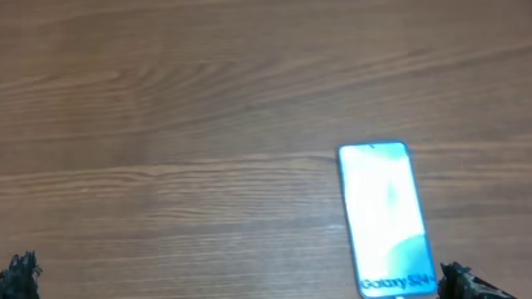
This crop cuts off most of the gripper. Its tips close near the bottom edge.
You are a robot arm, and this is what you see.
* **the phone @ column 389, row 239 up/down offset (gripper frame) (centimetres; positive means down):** 20
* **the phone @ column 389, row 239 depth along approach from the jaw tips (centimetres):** 27
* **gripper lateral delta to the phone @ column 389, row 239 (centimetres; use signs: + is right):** 15
